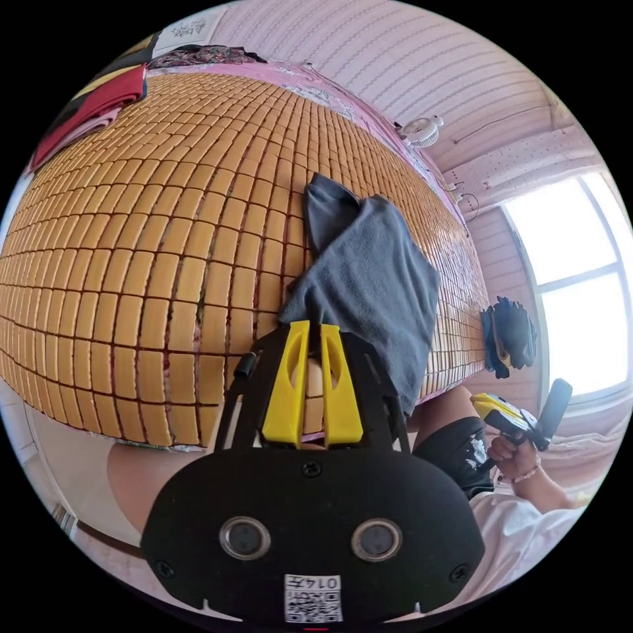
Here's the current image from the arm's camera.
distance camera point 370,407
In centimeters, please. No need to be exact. 7 centimeters
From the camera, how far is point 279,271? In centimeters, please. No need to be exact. 20 centimeters
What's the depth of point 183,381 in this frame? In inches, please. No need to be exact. 5 inches
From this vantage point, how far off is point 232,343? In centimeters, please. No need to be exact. 16 centimeters
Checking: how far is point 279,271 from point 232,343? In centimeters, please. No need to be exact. 9 centimeters
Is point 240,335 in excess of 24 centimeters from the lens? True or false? false
